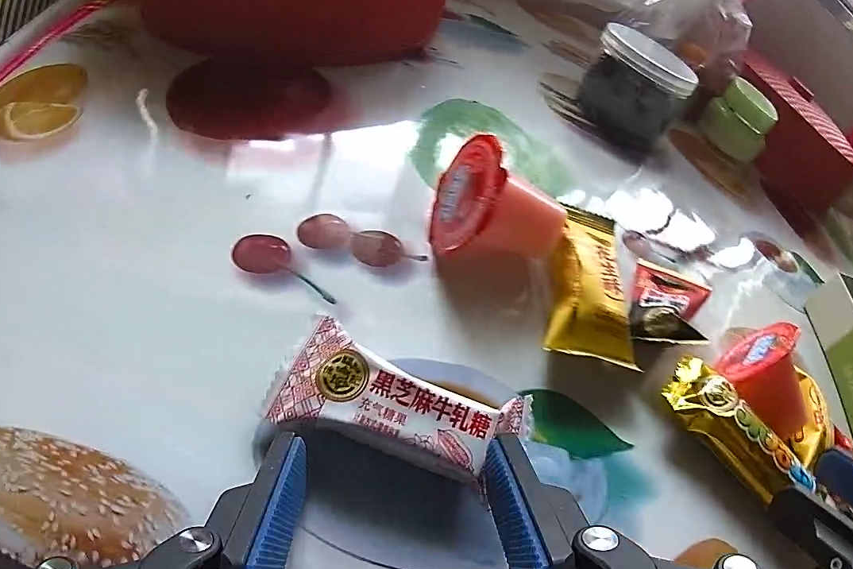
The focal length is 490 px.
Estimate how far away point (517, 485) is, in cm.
9.5
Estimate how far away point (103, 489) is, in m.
0.111
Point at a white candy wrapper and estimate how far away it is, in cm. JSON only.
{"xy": [335, 383], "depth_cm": 12.5}
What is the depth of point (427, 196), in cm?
19.9
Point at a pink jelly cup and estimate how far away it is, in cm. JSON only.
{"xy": [484, 207], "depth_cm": 15.5}
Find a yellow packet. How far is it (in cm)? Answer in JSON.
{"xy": [591, 307], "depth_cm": 16.0}
